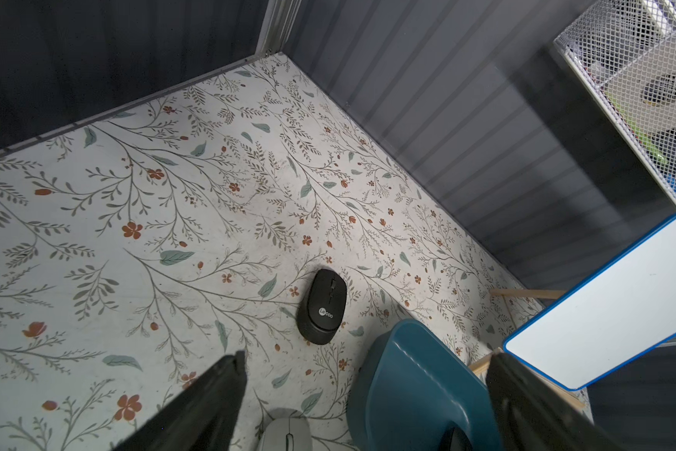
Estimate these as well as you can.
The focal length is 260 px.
The left/right gap between the gripper fingers and the grey-white mouse measures 7.8 cm to the left.
The gripper's remaining advance to be level with the grey-white mouse is 8.1 cm.
